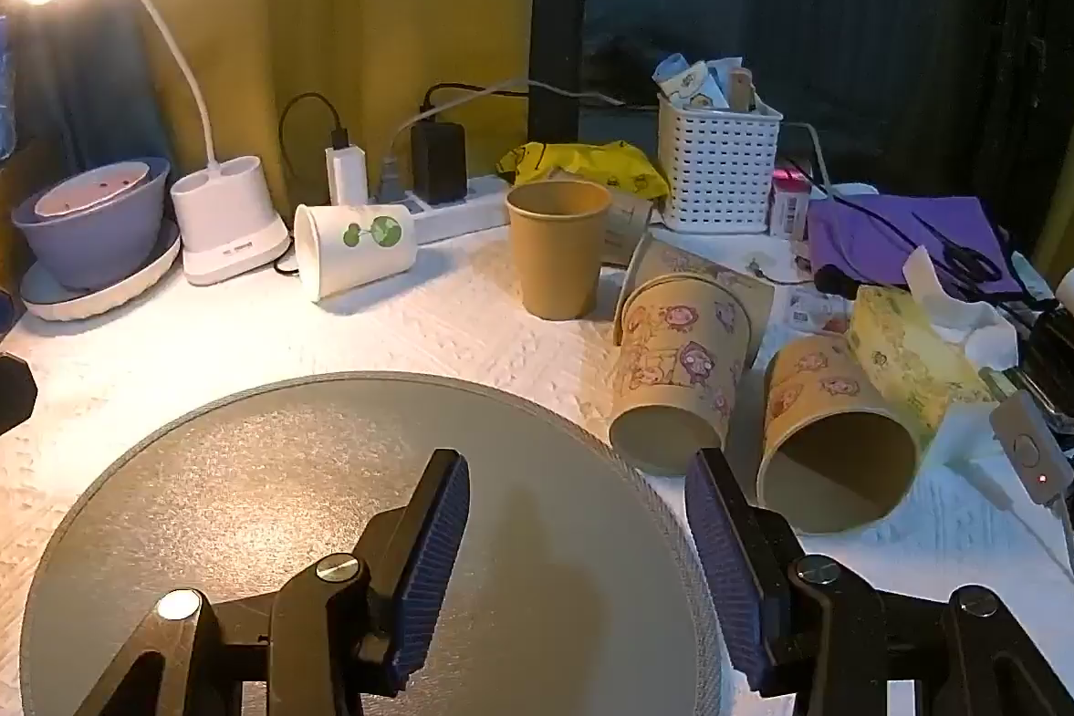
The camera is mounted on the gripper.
A gripper closing on the plain brown cup needs an opening of about 58 mm.
In the real world, the longest dimension of the plain brown cup is about 103 mm.
As for the white basket and the round grey mat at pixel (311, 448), the farther away is the white basket.
In camera coordinates, the plain brown cup has a depth of 348 mm.
